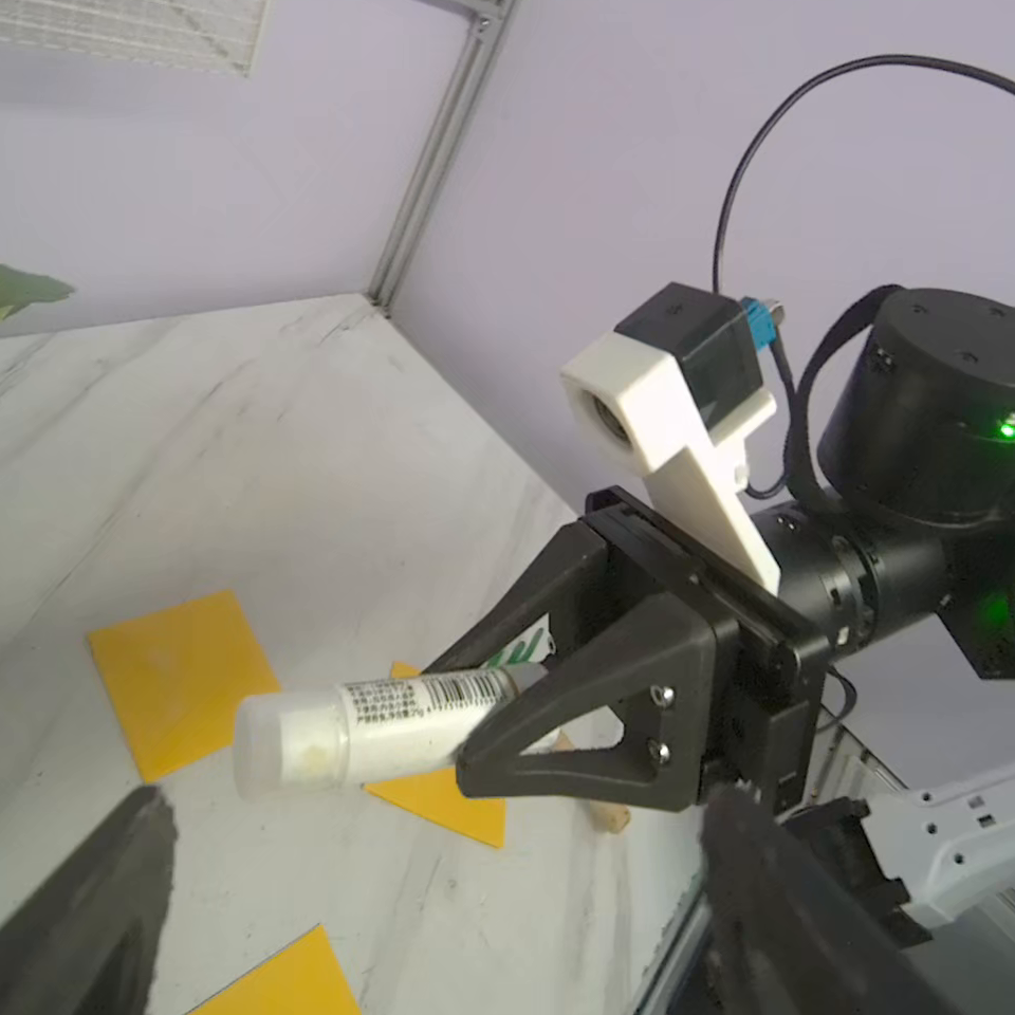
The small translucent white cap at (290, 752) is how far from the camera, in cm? 18.5
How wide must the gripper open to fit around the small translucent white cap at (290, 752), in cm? 3.0
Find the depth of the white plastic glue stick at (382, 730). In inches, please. 7.7
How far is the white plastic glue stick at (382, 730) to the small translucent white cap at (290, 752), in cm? 2.5
